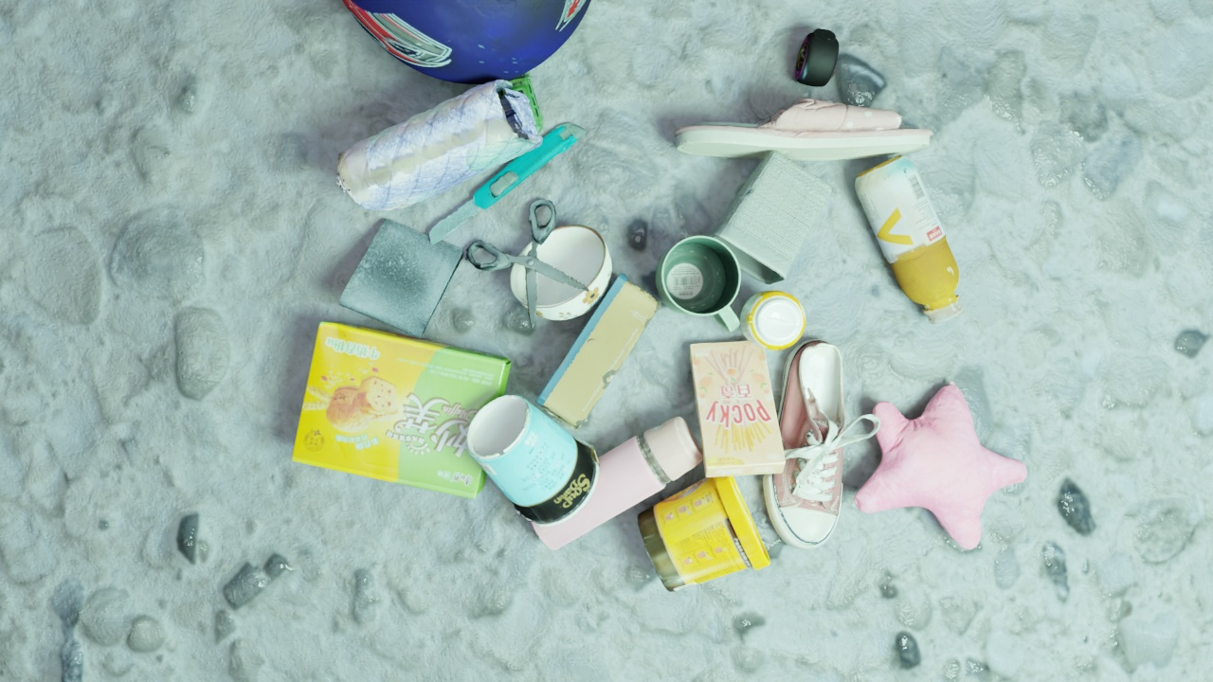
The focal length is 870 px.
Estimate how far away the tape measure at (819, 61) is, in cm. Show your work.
Opposite edges: (816, 28), (816, 86)
Real size: about 6.5 cm
Size in pixels = 86 - 28 = 58 px
Depth = focal length * real size / size in pixels = 870 * 6.5 / 58 = 97.5 cm
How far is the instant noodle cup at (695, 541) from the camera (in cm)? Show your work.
Opposite edges: (651, 560), (751, 514)
Real size: about 12.0 cm
Size in pixels = sqrt((751 - 651)^2 + (560 - 514)^2) = 110 px
Depth = focal length * real size / size in pixels = 870 * 12.0 / 110 = 94.9 cm
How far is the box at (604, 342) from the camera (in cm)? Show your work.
Opposite edges: (640, 288), (556, 418)
Real size: about 17.0 cm
Size in pixels = sqrt((640 - 556)^2 + (418 - 288)^2) = 155 px
Depth = focal length * real size / size in pixels = 870 * 17.0 / 155 = 95.4 cm
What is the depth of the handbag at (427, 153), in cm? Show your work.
Opposite edges: (346, 192), (531, 104)
Real size: about 21.3 cm
Size in pixels = sqrt((531 - 346)^2 + (192 - 104)^2) = 205 px
Depth = focal length * real size / size in pixels = 870 * 21.3 / 205 = 90.4 cm
